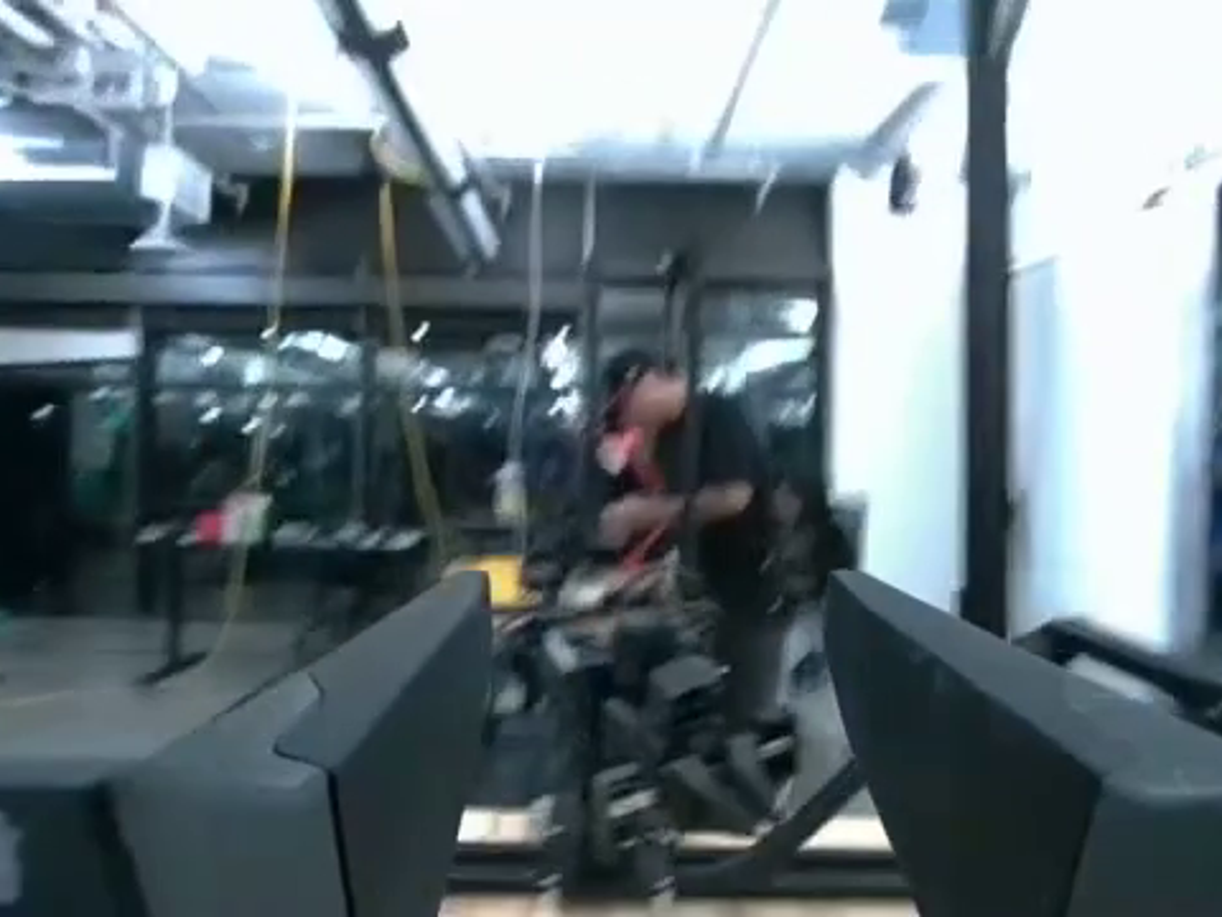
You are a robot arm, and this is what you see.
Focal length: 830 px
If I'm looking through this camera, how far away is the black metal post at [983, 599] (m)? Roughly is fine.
Roughly 0.79 m
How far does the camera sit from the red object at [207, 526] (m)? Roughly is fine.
Roughly 4.94 m
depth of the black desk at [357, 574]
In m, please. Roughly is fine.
Roughly 4.81 m
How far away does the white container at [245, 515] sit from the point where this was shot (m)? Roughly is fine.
Roughly 4.92 m
